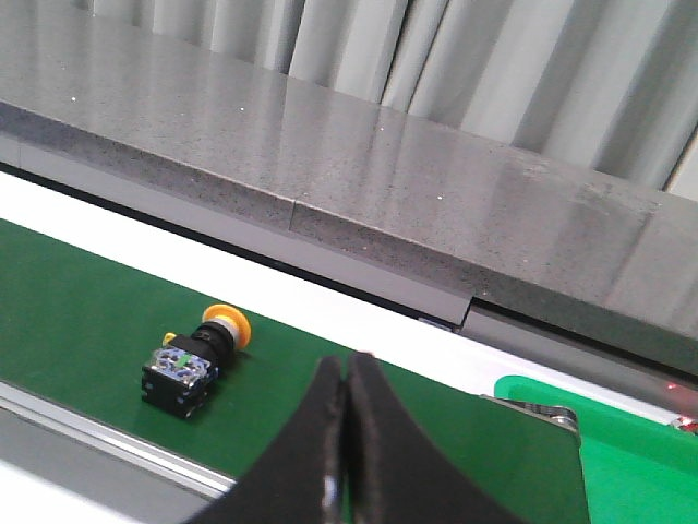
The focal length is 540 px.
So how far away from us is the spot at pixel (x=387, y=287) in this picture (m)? 0.62 m from the camera.
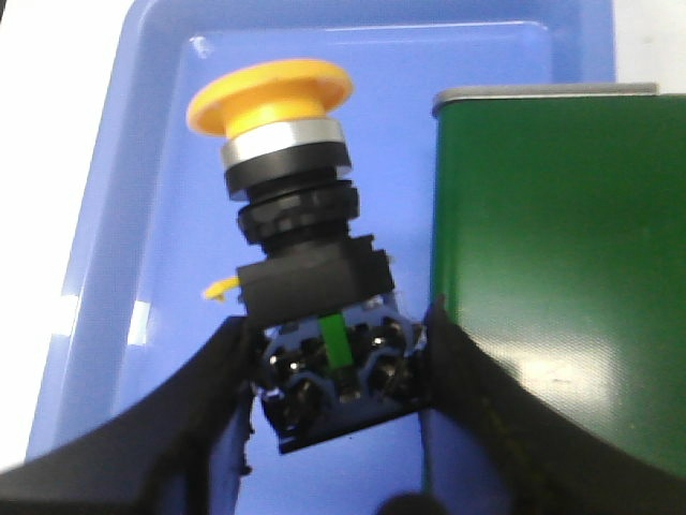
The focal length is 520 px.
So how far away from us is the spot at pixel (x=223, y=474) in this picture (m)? 0.09 m from the camera.
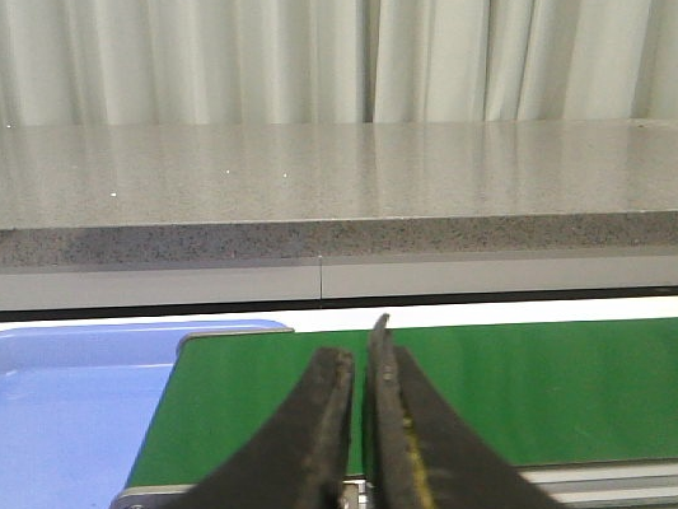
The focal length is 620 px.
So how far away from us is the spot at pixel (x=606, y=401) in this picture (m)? 0.35 m from the camera.
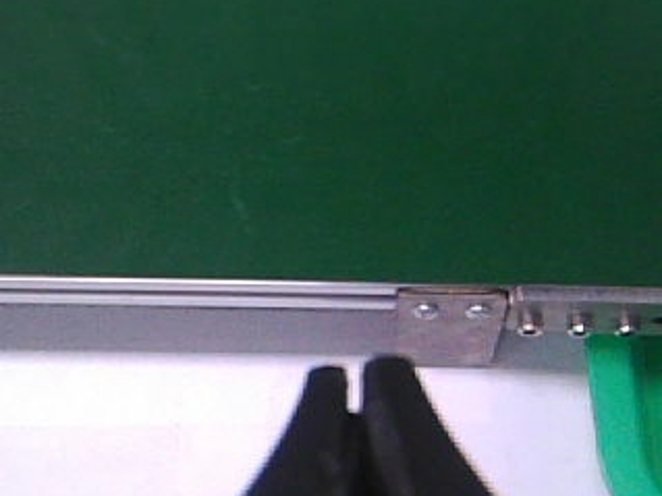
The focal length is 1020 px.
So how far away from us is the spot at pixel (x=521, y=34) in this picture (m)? 0.33 m from the camera.
